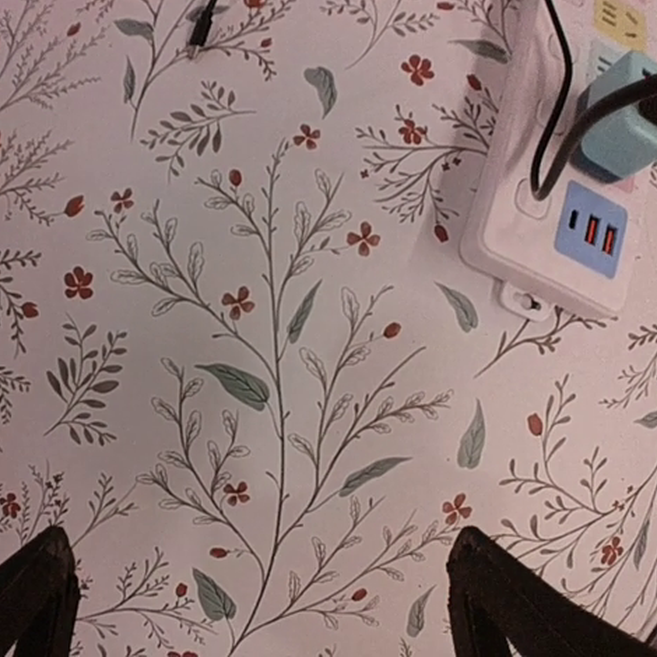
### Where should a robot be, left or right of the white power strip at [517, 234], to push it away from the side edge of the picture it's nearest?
right

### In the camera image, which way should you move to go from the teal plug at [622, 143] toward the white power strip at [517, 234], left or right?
left

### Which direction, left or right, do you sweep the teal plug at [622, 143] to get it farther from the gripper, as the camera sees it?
right

